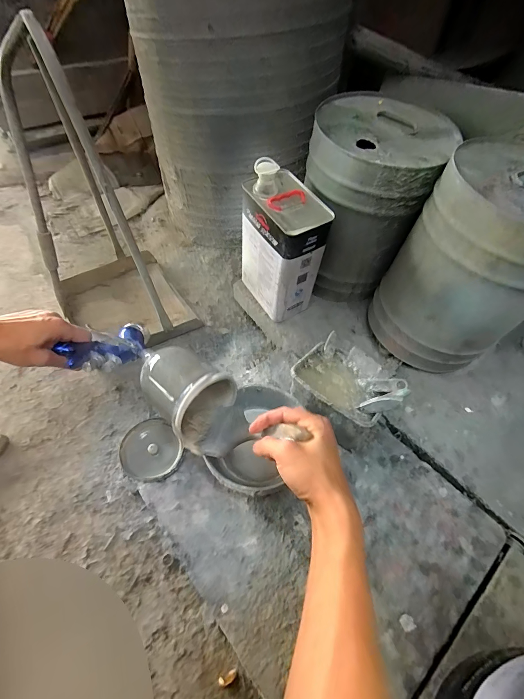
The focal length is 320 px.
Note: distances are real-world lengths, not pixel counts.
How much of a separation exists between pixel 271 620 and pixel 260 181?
662mm

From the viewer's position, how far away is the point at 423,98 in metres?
0.67

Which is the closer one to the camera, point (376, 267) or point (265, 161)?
point (265, 161)

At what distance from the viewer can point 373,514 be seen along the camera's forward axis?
1.634ft

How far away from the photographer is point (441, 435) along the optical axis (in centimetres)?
59.0

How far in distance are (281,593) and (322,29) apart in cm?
94.6

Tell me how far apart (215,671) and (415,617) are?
277 millimetres

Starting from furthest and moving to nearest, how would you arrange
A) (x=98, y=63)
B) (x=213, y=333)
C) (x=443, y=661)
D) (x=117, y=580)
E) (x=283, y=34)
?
(x=98, y=63) → (x=213, y=333) → (x=283, y=34) → (x=117, y=580) → (x=443, y=661)

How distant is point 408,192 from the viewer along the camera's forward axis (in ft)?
1.76

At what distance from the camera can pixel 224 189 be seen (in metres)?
0.79

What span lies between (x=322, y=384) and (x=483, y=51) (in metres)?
1.12

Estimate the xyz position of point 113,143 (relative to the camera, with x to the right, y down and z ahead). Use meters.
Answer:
(-0.590, -0.820, 1.274)

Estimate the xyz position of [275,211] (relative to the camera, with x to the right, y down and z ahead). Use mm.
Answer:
(24, -242, 560)

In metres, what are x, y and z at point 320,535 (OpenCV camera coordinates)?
(0.050, 0.158, 0.272)

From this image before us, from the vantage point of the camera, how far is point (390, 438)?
0.58 meters

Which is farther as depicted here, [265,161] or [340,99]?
[340,99]

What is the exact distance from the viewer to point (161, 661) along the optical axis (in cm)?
43.9

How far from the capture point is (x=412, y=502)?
50.7 cm

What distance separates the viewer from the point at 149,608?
479 mm

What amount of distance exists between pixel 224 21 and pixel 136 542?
0.88 meters

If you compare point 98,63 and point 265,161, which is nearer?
point 265,161

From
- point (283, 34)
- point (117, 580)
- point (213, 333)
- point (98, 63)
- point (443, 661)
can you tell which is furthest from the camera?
point (98, 63)

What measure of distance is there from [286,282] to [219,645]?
0.59 m
